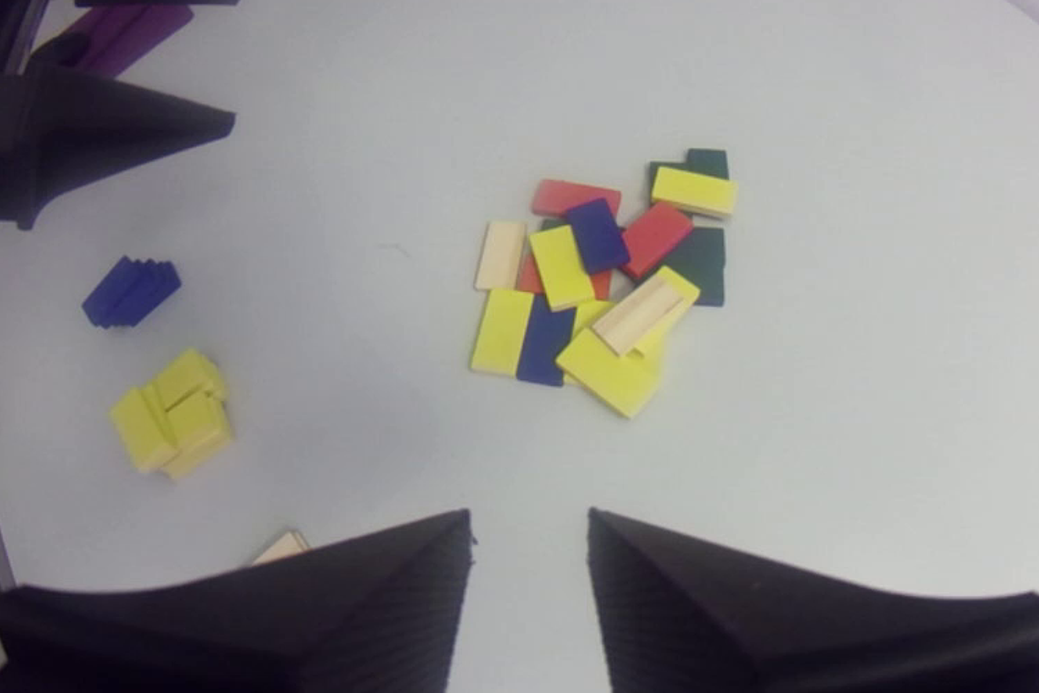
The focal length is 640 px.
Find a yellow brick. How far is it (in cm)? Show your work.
Location: (700, 194)
Edges: (654, 183), (734, 201)
Apparent size = √((734 − 654)² + (201 − 183)²) = 82 px
True size ≈ 4.1 cm
Distance = focal length × true size / apparent size = 640 × 4.1 / 82 = 32.0 cm
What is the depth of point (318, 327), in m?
0.309
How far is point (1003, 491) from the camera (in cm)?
23.2
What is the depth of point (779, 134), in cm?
32.8
